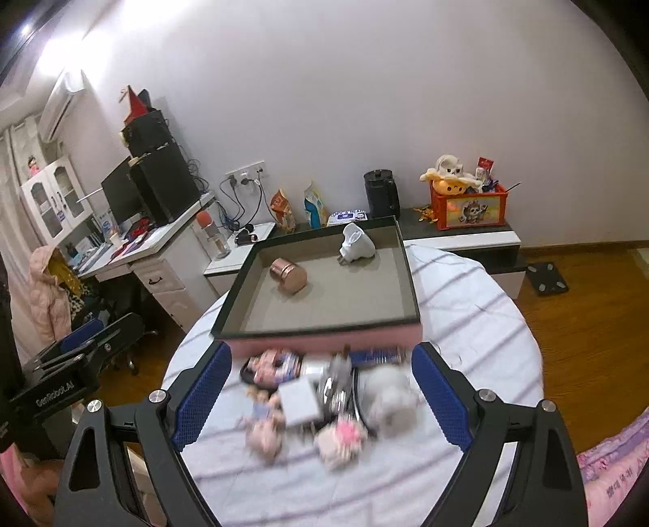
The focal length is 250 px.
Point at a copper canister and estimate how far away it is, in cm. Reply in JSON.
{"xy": [291, 277], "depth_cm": 41.2}
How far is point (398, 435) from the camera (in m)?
0.213
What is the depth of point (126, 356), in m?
1.522
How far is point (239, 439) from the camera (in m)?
0.250
